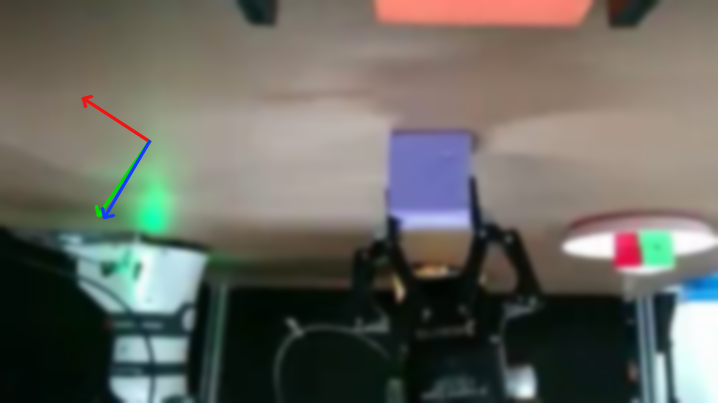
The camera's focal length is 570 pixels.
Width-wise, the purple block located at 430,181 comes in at 58 mm.
